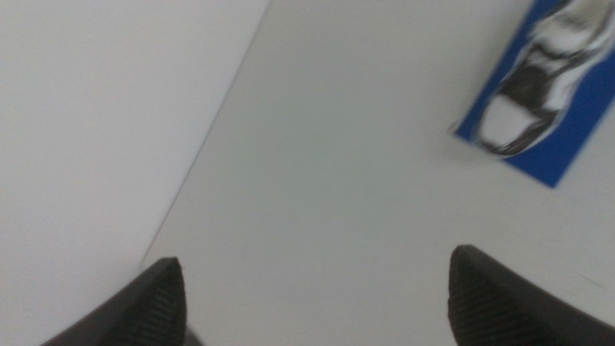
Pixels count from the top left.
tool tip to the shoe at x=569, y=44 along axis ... 23 cm.
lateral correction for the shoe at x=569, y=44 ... Right.
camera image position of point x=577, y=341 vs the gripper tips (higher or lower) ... Lower.
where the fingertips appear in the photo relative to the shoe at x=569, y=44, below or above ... Below.
